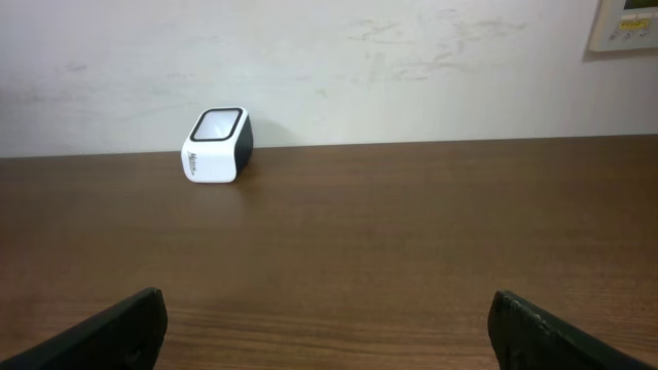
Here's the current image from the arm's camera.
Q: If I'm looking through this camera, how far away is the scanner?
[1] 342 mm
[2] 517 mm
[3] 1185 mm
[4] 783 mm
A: 2
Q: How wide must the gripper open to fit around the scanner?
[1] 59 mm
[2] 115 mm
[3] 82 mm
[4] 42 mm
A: 2
